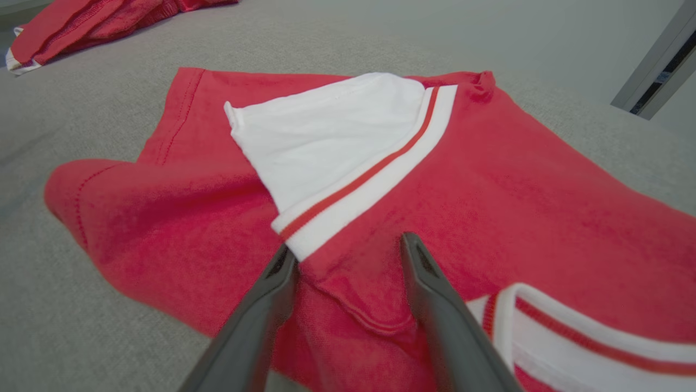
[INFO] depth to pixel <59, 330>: 11.3 cm
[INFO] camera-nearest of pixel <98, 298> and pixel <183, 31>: pixel <98, 298>
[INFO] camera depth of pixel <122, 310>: 11.6 cm
